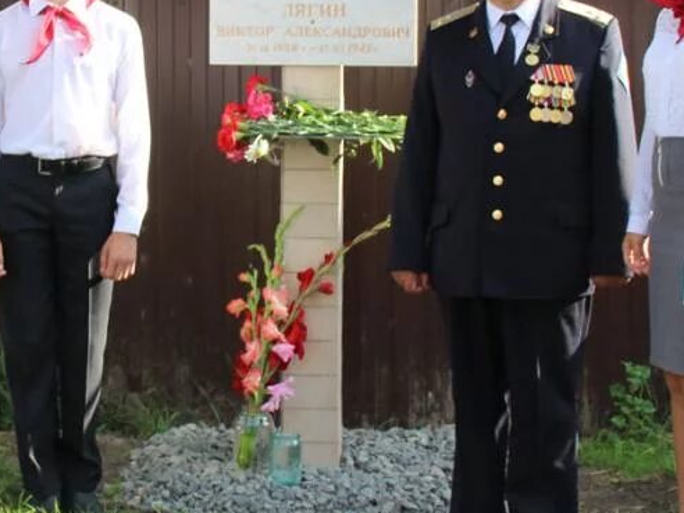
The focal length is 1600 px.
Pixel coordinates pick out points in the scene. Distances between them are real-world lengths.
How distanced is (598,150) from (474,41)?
471 millimetres

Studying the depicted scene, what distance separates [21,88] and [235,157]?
86 cm

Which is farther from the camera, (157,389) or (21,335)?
(157,389)

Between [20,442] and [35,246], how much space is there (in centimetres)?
64

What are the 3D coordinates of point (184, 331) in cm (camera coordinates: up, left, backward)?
(-30, 63, -642)

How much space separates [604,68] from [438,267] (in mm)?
725

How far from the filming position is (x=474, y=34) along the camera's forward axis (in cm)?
460

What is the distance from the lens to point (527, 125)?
4.49m

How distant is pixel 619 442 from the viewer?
6.00m

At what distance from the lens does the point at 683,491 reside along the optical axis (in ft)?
14.5

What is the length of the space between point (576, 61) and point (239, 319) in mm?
2252

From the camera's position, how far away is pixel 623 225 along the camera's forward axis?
4.44m

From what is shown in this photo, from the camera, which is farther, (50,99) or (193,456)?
(193,456)

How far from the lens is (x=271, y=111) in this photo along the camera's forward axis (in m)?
5.43

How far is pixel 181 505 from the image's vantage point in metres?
5.12

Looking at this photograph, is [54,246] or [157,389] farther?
[157,389]

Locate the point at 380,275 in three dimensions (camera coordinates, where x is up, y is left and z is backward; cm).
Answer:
(-8, -15, -628)

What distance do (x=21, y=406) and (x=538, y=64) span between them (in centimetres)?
188

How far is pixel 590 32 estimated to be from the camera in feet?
14.9

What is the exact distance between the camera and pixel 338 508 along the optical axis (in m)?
5.10

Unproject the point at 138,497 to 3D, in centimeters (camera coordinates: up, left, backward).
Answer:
(-78, 66, -519)
